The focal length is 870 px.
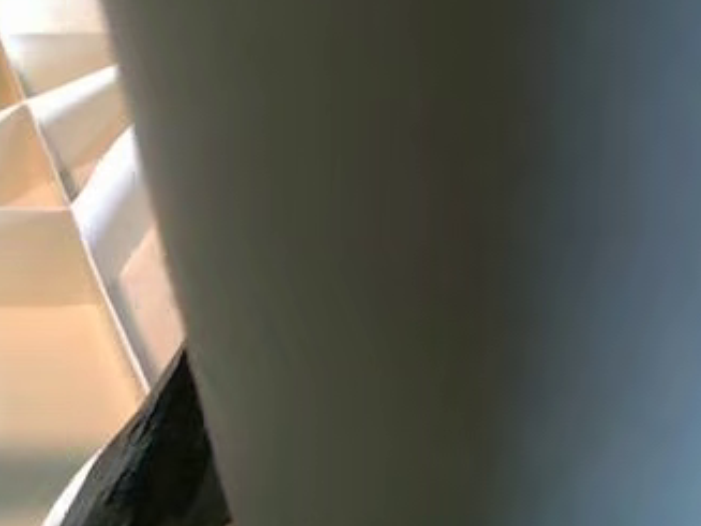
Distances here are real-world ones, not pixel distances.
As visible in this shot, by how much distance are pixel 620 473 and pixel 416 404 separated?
0.014 metres

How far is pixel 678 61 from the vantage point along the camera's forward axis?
0.043 m

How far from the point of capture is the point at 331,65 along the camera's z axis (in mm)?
47

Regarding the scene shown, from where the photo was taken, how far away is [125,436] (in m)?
0.070

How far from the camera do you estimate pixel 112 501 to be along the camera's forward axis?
2.58 inches

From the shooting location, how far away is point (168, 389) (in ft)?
0.233

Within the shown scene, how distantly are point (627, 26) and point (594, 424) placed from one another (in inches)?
0.97

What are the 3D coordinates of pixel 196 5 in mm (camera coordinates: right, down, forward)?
(-9, -15, 50)

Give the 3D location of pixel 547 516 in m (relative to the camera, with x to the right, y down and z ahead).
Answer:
(0.013, 0.017, 0.058)

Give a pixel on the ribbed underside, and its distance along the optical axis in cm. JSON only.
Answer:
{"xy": [517, 207], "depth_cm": 4.8}

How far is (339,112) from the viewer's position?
0.158 ft

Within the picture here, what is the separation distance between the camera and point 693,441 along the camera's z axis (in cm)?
5.4

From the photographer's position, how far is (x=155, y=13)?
53 mm

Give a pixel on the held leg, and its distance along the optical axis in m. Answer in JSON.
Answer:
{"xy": [541, 164], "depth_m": 0.047}
